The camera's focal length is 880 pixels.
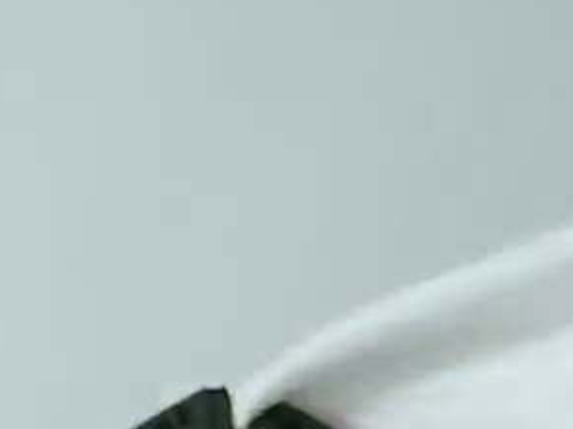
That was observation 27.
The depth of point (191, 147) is 539mm.
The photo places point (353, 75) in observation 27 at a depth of 537mm.
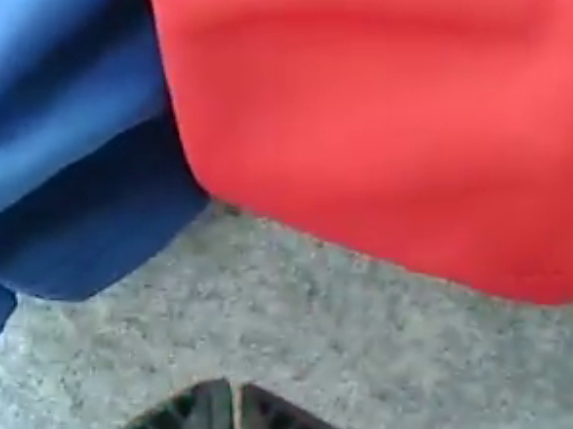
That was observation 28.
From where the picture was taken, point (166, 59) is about 137mm away.
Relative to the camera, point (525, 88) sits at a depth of 154mm.
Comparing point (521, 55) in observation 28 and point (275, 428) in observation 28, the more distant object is point (521, 55) in observation 28.
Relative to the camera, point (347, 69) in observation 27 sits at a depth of 536mm.
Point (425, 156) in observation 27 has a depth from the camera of 542mm.
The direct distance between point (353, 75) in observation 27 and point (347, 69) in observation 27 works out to 5mm.
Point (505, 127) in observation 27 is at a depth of 541mm.
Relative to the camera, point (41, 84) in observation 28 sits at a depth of 139mm.
